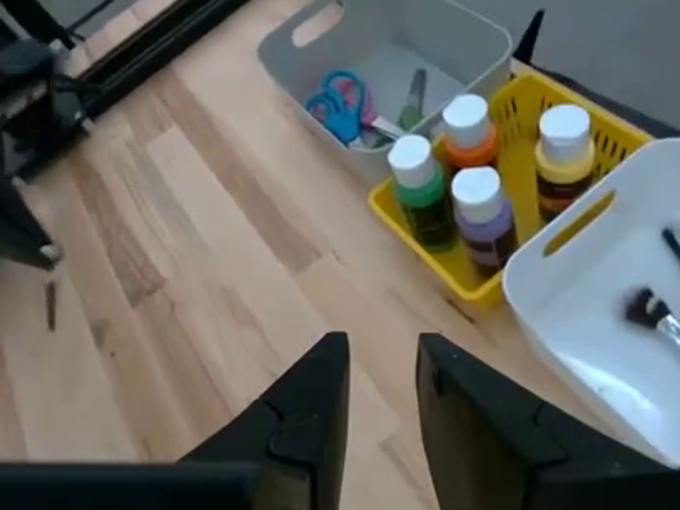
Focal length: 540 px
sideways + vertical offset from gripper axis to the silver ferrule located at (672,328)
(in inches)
right 7.4 in / down 3.6 in
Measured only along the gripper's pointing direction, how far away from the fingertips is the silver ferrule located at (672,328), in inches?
7.3 in
